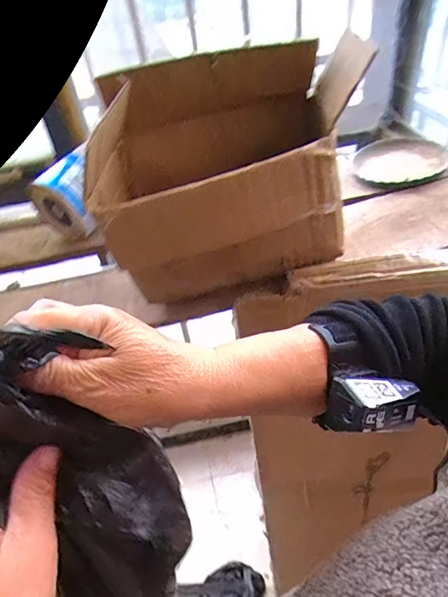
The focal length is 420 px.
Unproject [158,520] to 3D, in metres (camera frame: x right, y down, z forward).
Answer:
(-0.041, 0.139, 0.262)

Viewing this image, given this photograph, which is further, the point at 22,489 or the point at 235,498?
the point at 235,498

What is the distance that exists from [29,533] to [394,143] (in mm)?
807

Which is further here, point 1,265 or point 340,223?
point 1,265

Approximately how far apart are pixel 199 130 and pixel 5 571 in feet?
1.732

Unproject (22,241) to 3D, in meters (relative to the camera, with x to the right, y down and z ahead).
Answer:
(-0.382, -0.109, 0.793)

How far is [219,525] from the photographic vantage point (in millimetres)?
1312

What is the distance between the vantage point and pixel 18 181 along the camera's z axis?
2.843ft

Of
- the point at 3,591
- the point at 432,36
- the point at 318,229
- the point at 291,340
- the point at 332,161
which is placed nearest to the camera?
the point at 3,591

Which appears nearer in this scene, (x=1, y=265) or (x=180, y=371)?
(x=180, y=371)

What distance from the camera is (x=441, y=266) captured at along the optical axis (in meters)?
0.549

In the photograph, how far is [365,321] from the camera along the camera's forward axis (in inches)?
11.83

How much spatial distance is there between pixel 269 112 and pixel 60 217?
0.407 meters

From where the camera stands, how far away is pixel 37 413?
0.226 meters

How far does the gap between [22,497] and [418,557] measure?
213 mm

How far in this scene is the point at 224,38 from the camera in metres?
0.914

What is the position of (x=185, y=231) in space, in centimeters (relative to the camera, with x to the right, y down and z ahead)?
(-4.4, -7.8, 48.5)

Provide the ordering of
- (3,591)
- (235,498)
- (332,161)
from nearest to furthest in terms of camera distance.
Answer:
(3,591) → (332,161) → (235,498)

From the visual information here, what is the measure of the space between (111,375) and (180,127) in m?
0.436

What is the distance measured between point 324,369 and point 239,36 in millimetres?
850

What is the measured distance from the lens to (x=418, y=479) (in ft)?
2.509

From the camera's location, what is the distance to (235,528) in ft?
4.311

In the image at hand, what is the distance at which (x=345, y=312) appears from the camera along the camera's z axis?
310 millimetres
